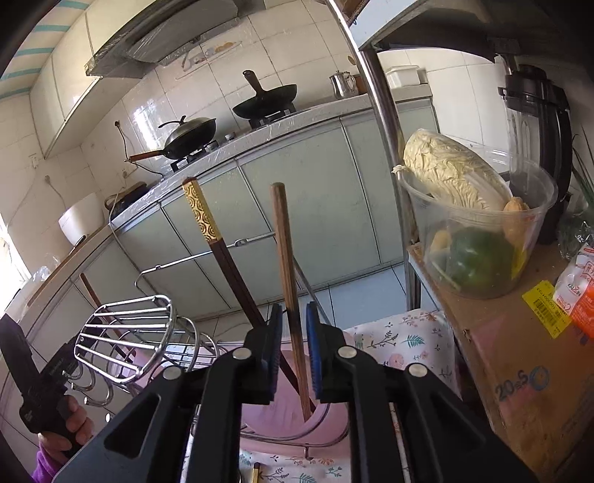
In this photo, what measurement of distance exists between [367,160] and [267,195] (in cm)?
39.0

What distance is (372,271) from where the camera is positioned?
1033mm

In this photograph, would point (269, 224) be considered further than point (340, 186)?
Yes

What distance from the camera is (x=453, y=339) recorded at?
24.5cm

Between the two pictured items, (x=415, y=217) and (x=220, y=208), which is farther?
(x=220, y=208)

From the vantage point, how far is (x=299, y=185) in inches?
31.63

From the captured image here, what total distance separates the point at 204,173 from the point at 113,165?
1.141 m

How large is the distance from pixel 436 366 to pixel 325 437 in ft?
0.511

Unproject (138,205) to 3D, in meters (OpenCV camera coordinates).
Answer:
(-0.684, -0.205, 0.813)

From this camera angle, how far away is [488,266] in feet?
0.695

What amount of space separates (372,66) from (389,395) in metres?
0.367

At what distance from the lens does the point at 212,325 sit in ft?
3.898

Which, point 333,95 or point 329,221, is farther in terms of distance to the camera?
point 333,95

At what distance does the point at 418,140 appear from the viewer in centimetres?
26.0

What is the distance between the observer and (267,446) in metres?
0.193

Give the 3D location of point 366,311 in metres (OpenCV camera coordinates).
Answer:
(0.300, 0.252, 0.916)

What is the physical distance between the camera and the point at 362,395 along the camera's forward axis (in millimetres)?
56

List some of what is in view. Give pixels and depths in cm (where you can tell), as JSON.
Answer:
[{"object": "brown wooden chopstick", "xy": [286, 256], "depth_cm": 10.5}, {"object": "pink cup", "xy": [282, 409]}, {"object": "metal shelf pole", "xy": [382, 112], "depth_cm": 27.5}, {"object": "cardboard box", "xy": [520, 364]}]
